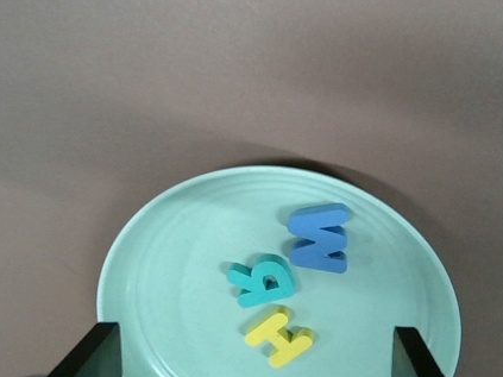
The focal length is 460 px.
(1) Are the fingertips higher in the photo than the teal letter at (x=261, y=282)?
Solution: no
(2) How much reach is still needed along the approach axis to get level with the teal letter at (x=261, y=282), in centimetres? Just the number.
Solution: 9.6
